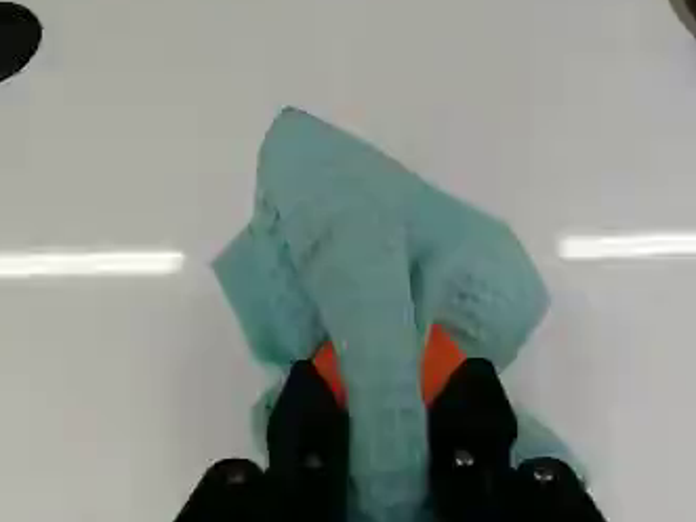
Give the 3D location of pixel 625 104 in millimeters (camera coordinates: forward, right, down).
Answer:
(351, 203, -115)

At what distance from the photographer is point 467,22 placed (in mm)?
388

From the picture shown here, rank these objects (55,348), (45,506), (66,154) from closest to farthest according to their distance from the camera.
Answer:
(45,506) < (55,348) < (66,154)

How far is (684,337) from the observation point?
286 mm

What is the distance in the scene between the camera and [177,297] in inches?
12.57

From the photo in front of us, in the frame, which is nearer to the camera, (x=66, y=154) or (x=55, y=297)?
(x=55, y=297)

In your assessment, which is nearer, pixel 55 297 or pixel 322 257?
pixel 322 257

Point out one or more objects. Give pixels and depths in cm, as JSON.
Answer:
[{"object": "towel", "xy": [366, 230], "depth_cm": 13.6}]

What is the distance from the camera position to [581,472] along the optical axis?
26.4 cm

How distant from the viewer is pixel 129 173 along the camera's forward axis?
14.02 inches

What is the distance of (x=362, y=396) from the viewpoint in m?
0.12

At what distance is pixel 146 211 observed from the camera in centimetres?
34.4

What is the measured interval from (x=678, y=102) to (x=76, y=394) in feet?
1.46

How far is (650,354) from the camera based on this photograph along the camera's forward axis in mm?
284

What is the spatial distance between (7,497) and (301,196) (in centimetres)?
26.0

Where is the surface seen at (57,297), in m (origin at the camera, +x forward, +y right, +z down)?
(0.325, -0.180, 0.023)

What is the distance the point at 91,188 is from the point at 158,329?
11.6 centimetres

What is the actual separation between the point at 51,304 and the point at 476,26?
0.36 meters
